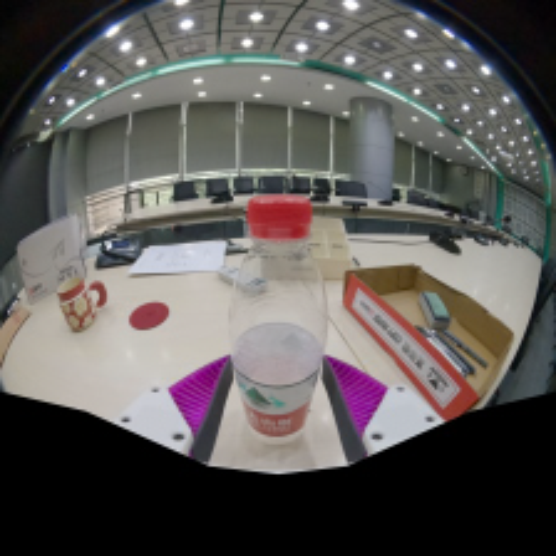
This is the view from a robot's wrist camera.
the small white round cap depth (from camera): not in view
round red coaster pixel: x=150, y=316
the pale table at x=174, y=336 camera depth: 32.5 cm
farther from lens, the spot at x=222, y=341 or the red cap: the spot at x=222, y=341
